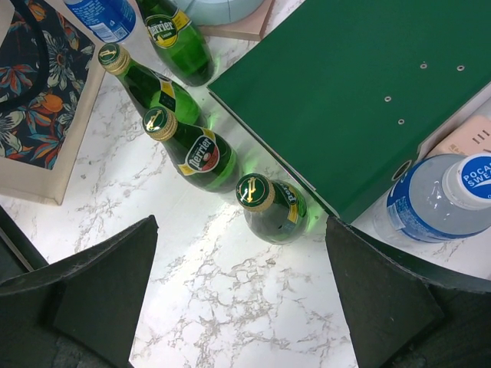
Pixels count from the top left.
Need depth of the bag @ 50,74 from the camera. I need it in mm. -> approx. 438 mm
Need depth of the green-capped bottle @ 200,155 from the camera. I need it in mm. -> approx. 308 mm
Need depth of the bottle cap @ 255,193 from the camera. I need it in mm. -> approx. 217 mm
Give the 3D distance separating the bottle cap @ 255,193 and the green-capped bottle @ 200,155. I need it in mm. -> approx. 111 mm
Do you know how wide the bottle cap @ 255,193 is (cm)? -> approx. 2.7 cm
